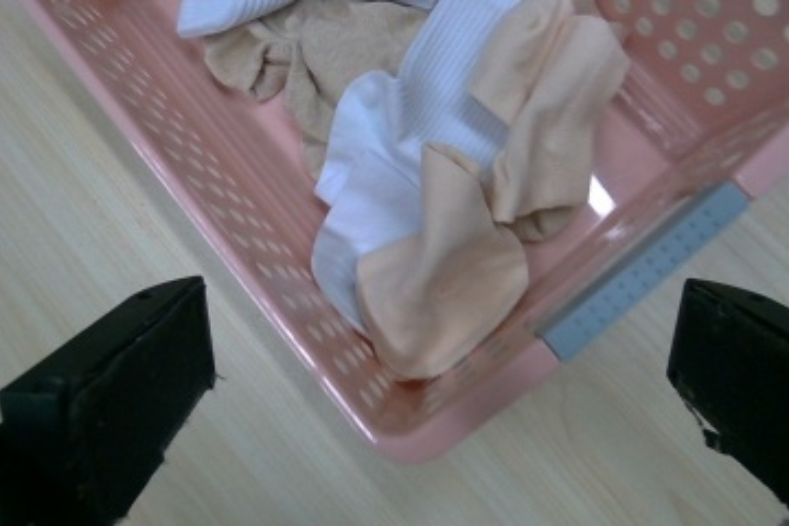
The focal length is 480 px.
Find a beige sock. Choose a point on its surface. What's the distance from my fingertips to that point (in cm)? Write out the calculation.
Where the fingertips would meet: at (435, 299), depth ≈ 11.2 cm
Beige sock: at (542, 167), depth ≈ 20.7 cm
Forward = object depth − fingertip depth = 20.7 − 11.2 = 9.5 cm
Right of the fingertips ≈ 5.5 cm
Down from the fingertips ≈ -5.0 cm
Straight-line distance = √(forward² + right² + down²) = √(9.5² + 5.5² + (-5.0)²) = 12.1 cm
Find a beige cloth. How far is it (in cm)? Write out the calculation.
Location: (441, 283)
Opposite edges: (390, 366), (483, 203)
Apparent size = √((483 − 390)² + (366 − 203)²) = 188 px
Physical size ≈ 8.1 cm
Distance from the camera = focal length × physical size ÷ apparent size = 480 × 8.1 ÷ 188 = 20.7 cm
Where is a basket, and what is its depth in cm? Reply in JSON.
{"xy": [741, 86], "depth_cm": 19.5}
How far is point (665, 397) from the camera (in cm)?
22.4
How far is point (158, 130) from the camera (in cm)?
18.9
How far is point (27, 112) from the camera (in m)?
0.268
